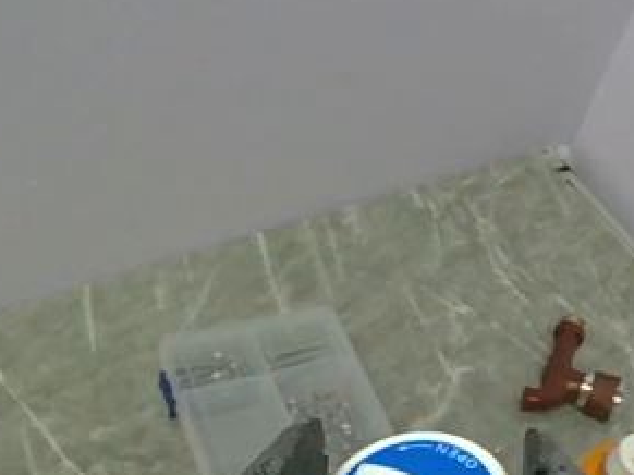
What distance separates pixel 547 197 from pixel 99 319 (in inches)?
17.67

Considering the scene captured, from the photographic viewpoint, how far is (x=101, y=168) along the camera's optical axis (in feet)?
2.274

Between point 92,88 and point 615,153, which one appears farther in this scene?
point 615,153

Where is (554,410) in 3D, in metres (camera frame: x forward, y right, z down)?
(0.741, 0.194, 0.141)

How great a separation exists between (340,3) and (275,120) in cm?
10.4

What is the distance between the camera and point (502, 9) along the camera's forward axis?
31.13 inches

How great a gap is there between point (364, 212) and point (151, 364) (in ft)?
0.827

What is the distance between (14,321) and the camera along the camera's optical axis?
730 mm

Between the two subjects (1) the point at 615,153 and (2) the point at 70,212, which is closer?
(2) the point at 70,212

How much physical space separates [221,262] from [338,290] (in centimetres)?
9.9

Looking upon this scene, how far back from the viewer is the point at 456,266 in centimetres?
84.3

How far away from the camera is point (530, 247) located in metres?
0.877

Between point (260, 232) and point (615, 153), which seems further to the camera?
point (615, 153)

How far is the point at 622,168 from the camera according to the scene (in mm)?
948

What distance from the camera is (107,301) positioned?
0.757 metres

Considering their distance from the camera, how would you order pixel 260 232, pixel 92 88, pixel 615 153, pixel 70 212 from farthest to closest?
1. pixel 615 153
2. pixel 260 232
3. pixel 70 212
4. pixel 92 88

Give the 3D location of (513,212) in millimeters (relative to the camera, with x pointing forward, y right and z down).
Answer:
(905, 192, -24)

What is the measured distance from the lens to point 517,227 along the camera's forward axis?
2.933 ft

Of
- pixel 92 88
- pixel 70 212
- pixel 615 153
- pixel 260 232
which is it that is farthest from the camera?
pixel 615 153

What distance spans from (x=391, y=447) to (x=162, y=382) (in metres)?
0.550

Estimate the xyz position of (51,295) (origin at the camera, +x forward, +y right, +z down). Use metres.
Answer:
(0.753, -0.197, 0.046)

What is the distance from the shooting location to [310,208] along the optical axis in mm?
846

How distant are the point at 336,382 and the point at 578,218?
0.358 meters
